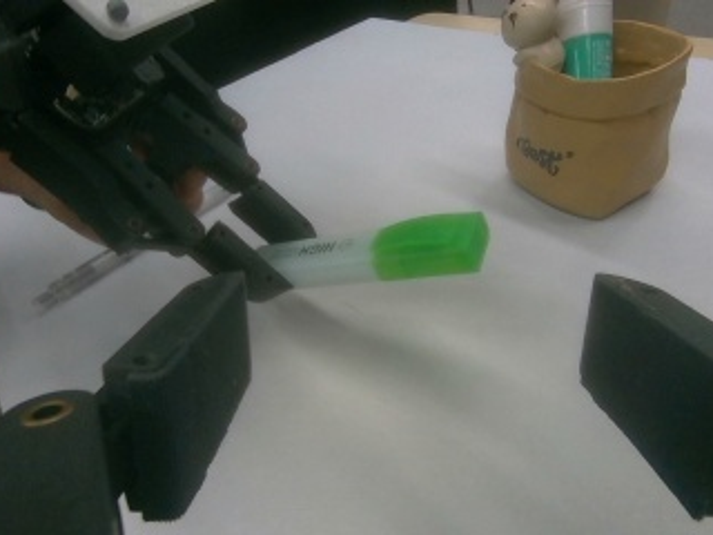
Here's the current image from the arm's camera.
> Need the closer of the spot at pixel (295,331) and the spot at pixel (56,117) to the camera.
The spot at pixel (56,117).
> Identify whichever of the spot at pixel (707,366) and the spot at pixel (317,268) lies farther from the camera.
The spot at pixel (317,268).
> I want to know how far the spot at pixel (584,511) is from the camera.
About 15.6 cm.
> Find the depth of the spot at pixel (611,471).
About 16.3 cm.
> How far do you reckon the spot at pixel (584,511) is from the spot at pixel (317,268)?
About 13.0 cm.
